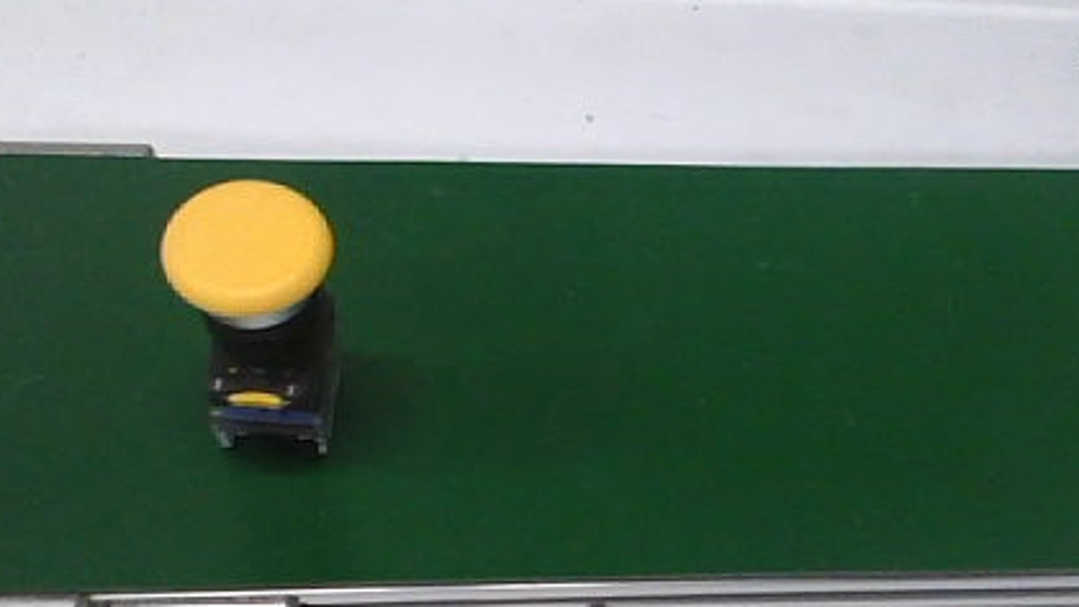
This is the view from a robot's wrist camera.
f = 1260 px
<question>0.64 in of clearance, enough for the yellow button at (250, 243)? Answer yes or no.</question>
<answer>no</answer>
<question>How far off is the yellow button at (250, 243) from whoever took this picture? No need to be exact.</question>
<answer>Roughly 11 in.</answer>
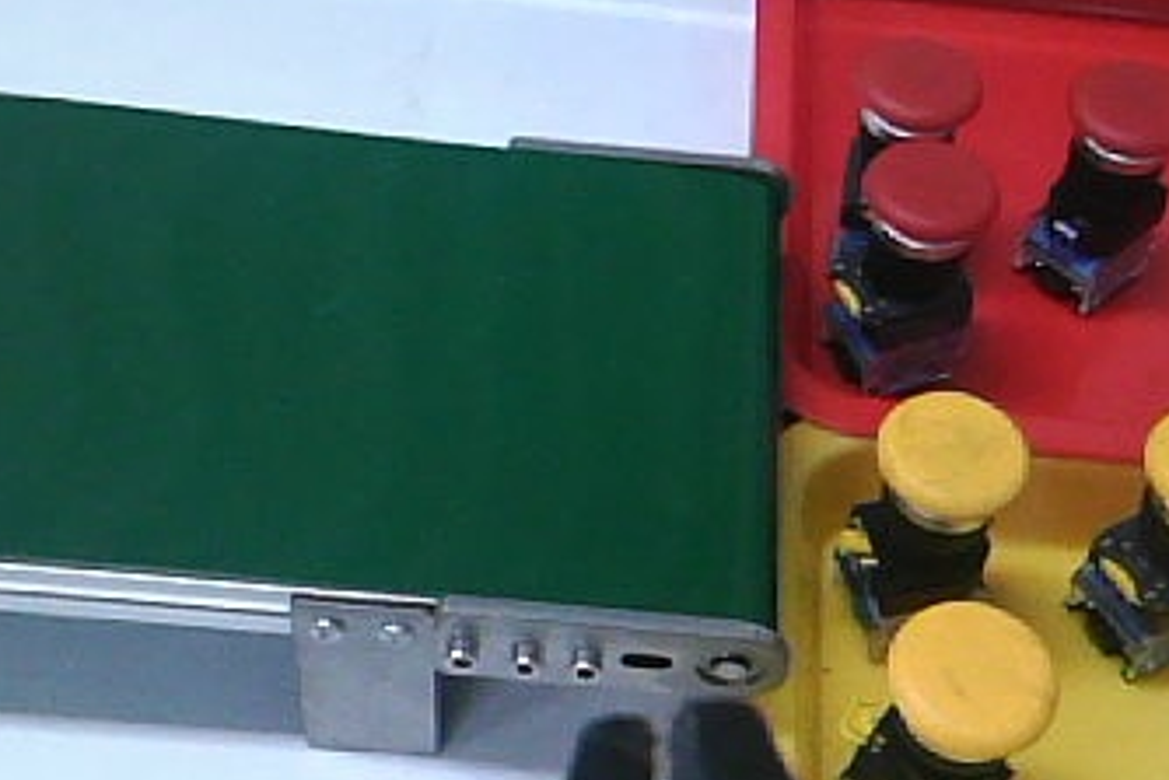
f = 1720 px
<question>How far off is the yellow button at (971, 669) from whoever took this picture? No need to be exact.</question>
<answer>Roughly 15 in.</answer>
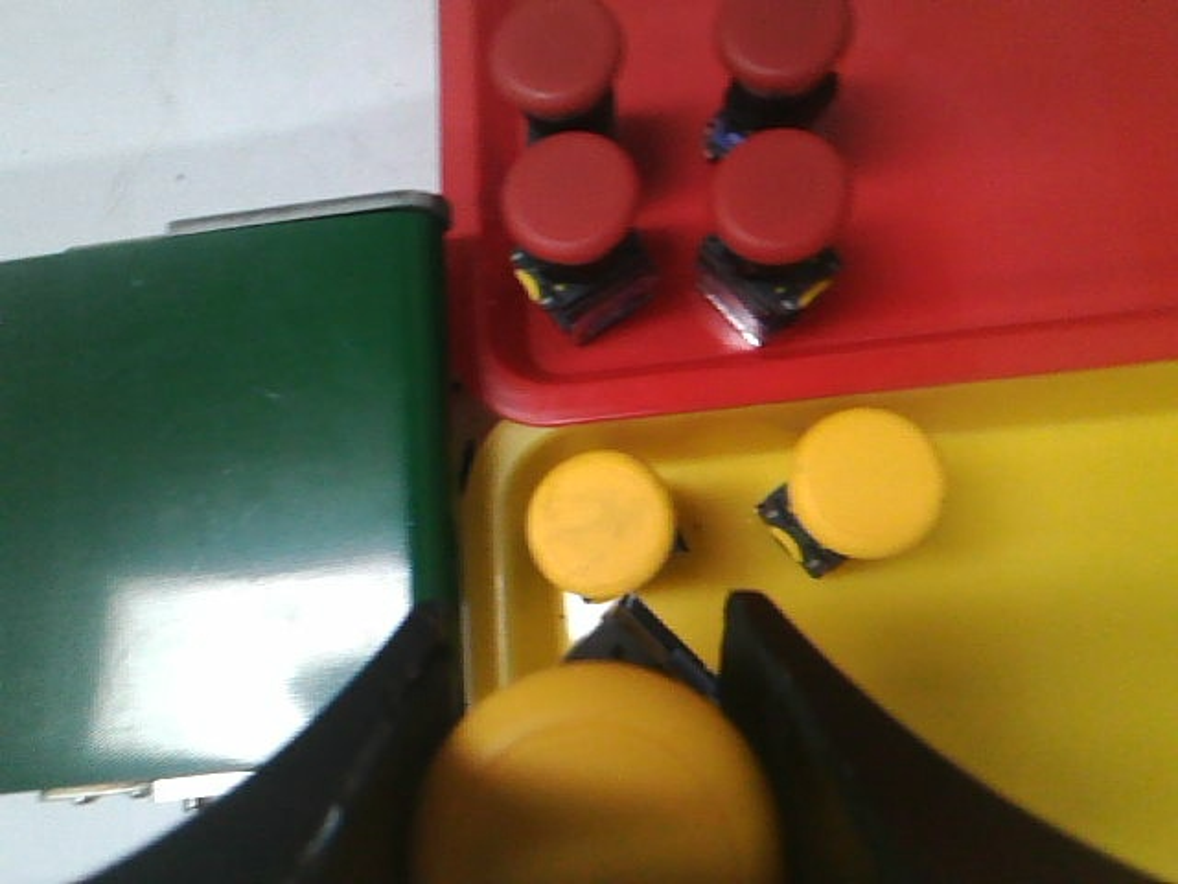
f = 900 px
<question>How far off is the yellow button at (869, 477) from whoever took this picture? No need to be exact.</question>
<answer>Roughly 9 in.</answer>
